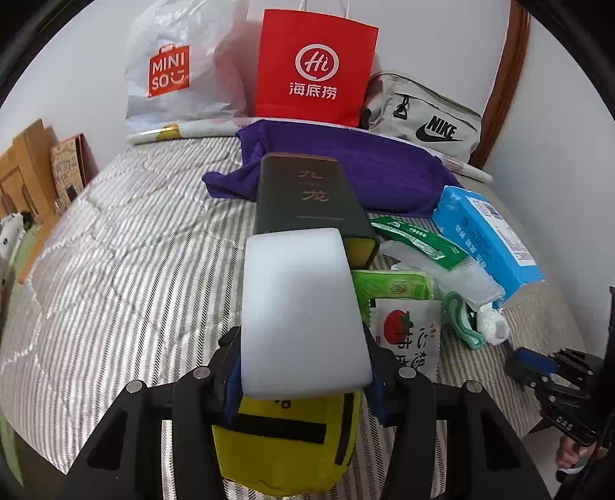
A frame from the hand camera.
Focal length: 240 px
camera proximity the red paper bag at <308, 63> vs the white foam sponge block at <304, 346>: white foam sponge block
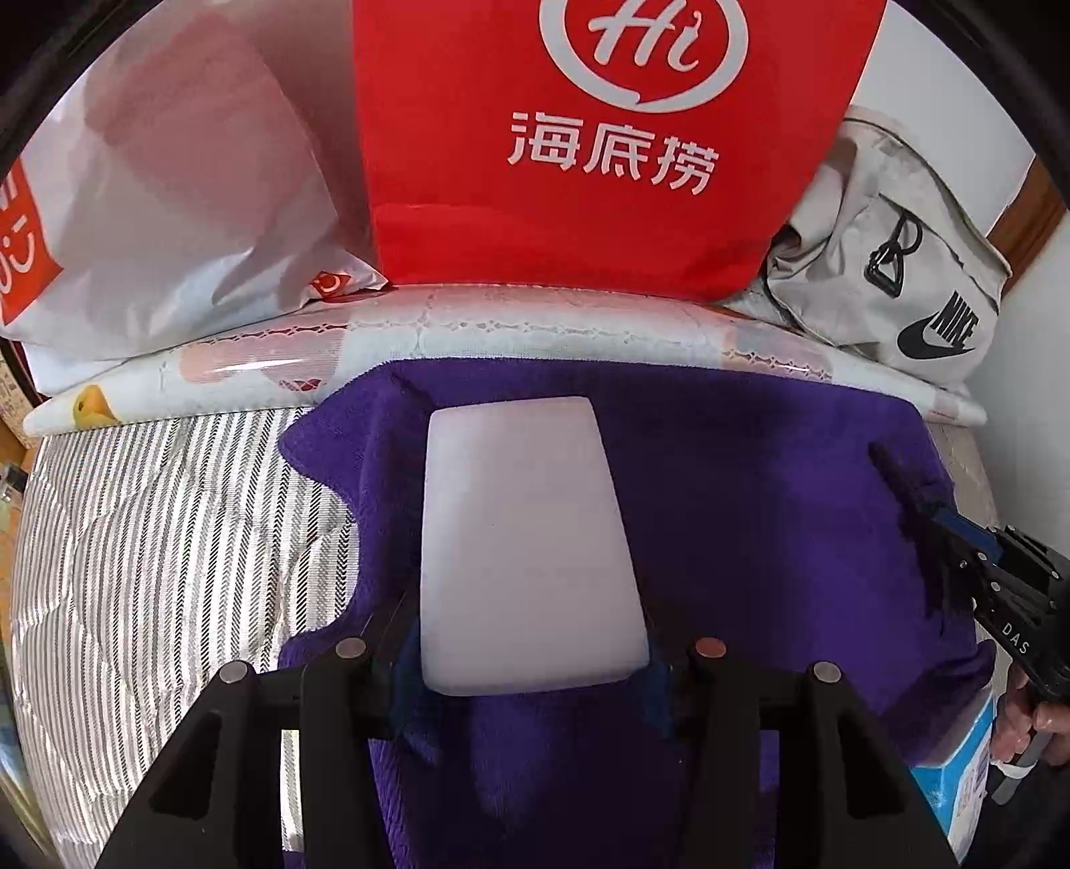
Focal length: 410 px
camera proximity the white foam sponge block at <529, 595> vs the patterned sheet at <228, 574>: white foam sponge block
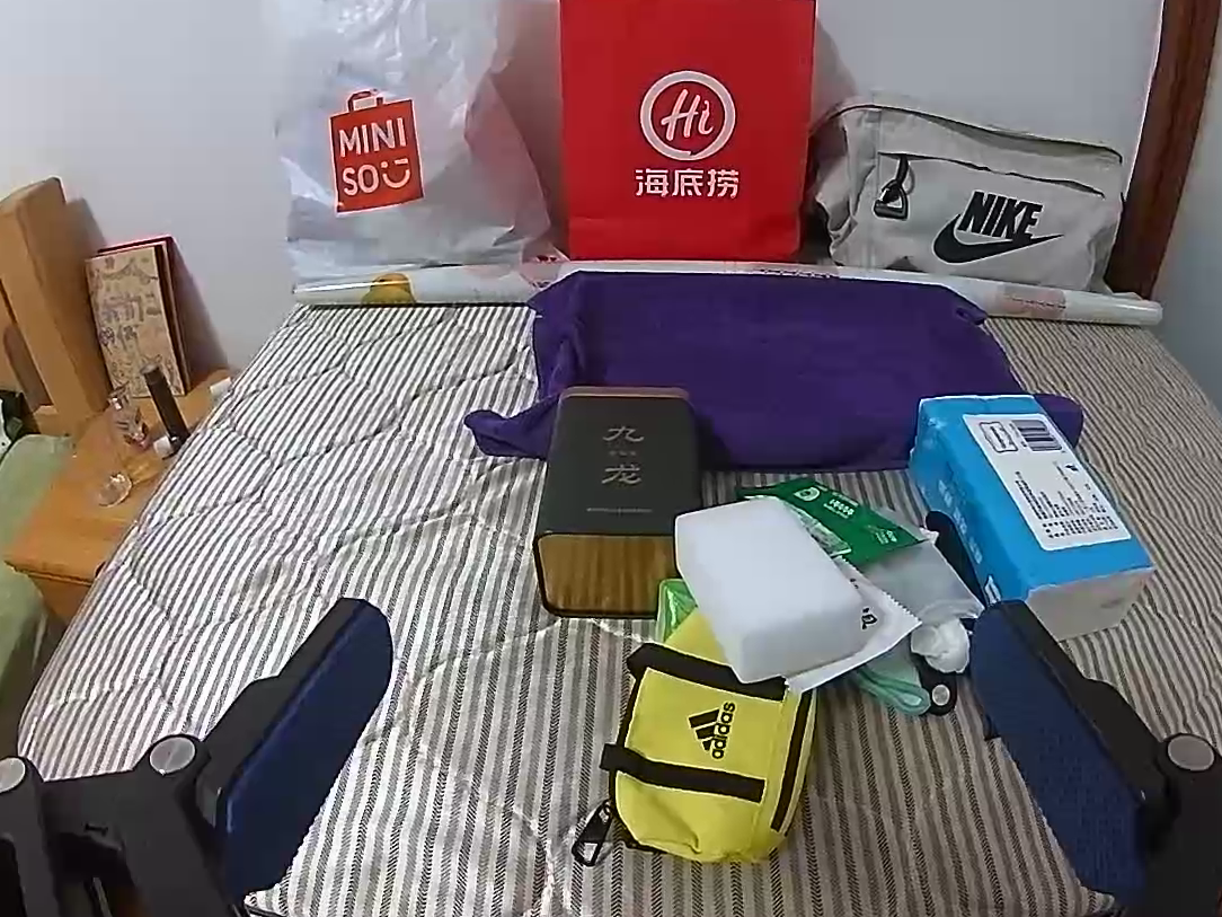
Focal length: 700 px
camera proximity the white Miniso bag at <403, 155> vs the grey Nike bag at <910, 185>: white Miniso bag
